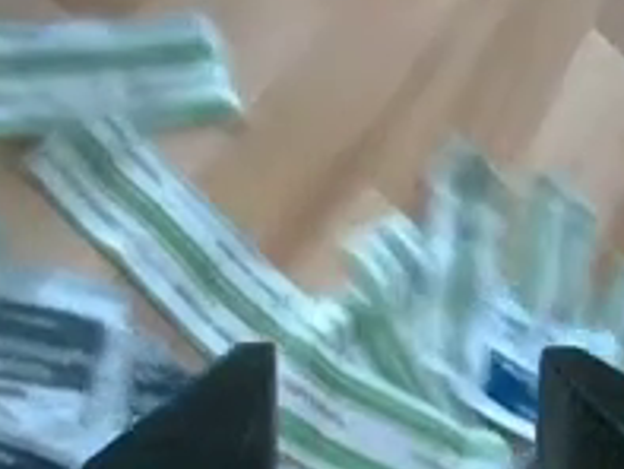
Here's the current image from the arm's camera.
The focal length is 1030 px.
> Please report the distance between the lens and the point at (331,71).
Looking through the camera, the point at (331,71) is about 339 mm away.
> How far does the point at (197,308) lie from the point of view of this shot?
The point at (197,308) has a depth from the camera of 283 mm.
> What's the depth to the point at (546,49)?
The distance between the lens and the point at (546,49) is 400 mm.
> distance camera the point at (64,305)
The estimated depth of the point at (64,305) from the camera is 263 mm.
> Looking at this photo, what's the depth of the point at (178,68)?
Relative to the camera, the point at (178,68) sits at a depth of 306 mm.
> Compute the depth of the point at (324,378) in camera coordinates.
The camera is separated from the point at (324,378) by 296 mm.
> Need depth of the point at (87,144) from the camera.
The point at (87,144) is at a depth of 282 mm.
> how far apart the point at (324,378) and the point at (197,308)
distance from the point at (324,378) to the point at (197,308) is roughly 43 mm
